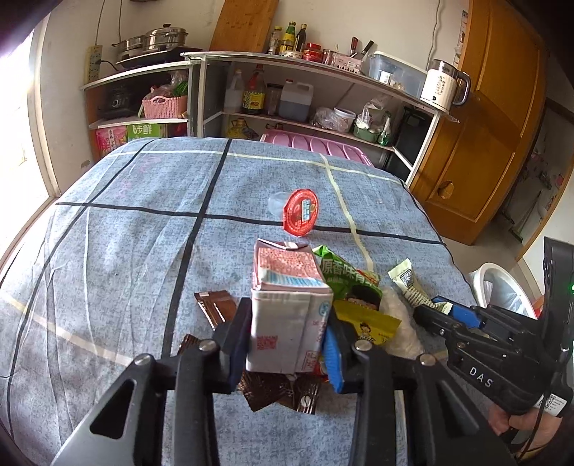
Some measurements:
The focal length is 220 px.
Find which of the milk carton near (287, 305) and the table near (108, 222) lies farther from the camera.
the table
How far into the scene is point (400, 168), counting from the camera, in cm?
about 104.4cm
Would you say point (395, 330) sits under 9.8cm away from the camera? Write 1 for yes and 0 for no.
0
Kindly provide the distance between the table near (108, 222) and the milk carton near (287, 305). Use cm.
about 22.0cm
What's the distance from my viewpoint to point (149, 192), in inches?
about 9.0in
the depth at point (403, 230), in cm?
about 26.4cm
